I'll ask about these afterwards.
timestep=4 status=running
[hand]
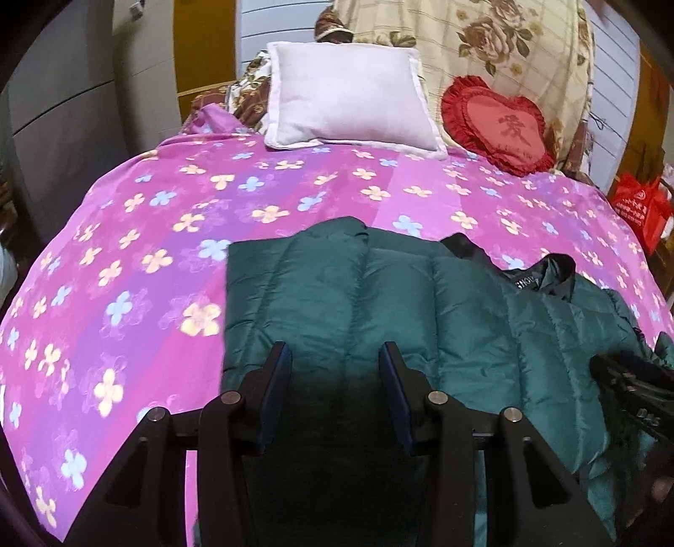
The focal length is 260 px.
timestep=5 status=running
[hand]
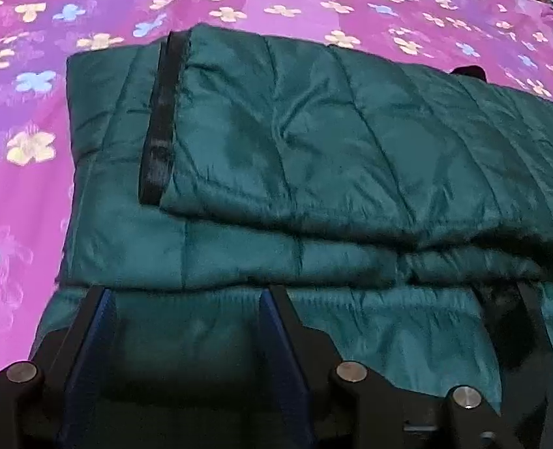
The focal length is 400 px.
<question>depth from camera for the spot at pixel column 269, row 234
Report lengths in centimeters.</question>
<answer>16.0</answer>
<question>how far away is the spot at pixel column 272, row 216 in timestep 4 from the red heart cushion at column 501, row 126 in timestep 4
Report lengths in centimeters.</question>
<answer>77.8</answer>
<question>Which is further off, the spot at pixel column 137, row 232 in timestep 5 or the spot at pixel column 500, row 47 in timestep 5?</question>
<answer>spot at pixel column 500, row 47 in timestep 5</answer>
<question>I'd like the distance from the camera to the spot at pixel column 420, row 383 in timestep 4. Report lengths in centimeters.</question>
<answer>8.6</answer>
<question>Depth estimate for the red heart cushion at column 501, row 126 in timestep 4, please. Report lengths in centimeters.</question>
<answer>58.5</answer>
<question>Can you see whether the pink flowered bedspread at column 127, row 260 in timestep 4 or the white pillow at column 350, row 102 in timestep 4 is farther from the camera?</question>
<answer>white pillow</answer>
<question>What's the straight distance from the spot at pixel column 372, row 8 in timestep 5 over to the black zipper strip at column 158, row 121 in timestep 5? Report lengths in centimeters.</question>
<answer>46.3</answer>
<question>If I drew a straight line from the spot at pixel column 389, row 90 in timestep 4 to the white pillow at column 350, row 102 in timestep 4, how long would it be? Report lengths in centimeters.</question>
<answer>11.2</answer>
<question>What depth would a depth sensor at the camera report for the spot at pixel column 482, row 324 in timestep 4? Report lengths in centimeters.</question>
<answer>13.9</answer>
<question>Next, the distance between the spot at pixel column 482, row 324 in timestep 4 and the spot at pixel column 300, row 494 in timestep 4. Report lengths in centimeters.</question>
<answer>13.5</answer>
